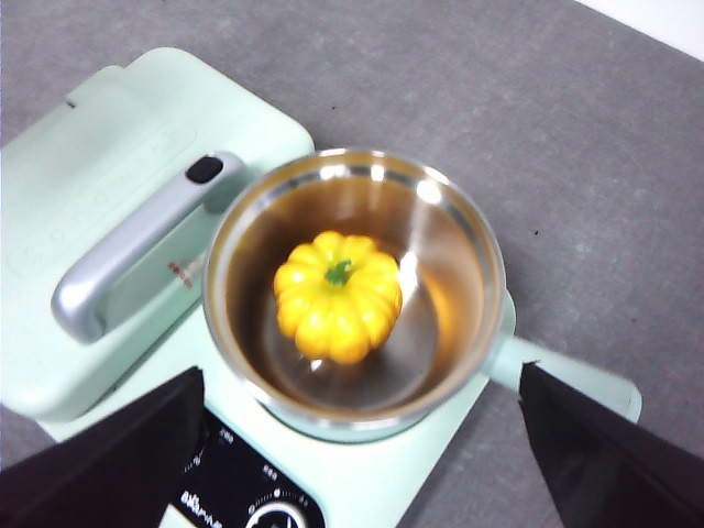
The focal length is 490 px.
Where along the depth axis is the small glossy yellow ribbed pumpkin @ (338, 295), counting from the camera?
About 289 mm
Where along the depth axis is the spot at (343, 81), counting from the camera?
About 496 mm
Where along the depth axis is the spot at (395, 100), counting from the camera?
About 488 mm
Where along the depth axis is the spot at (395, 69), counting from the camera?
About 505 mm
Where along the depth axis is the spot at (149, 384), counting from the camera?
About 311 mm
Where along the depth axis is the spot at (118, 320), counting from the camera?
About 292 mm
